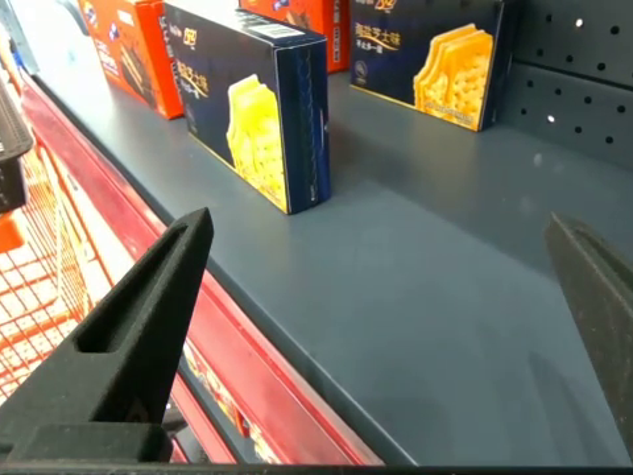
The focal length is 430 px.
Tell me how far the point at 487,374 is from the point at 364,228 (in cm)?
11.7

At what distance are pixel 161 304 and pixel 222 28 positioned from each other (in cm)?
21.3

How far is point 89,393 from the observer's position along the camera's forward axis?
2.75 inches

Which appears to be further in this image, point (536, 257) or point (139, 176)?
point (139, 176)

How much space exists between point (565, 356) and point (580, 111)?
0.222 meters

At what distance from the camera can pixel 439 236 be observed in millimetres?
267

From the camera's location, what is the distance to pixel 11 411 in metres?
0.068

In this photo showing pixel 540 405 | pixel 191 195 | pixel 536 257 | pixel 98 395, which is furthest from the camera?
pixel 191 195

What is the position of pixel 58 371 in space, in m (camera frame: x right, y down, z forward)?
(-0.042, 0.022, 0.074)

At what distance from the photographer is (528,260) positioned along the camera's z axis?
24.9cm

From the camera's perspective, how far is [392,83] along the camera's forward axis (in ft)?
1.371

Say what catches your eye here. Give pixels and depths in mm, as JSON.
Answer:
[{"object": "bare grey shelf board", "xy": [459, 304], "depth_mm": 226}]

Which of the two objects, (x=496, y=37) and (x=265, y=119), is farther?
(x=496, y=37)

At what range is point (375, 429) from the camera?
17.7 cm

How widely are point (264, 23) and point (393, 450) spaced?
0.235 m

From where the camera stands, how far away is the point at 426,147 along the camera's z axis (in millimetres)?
354

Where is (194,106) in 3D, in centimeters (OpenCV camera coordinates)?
(-9.4, -10.2, 34.2)

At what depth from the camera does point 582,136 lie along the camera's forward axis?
33.4 cm
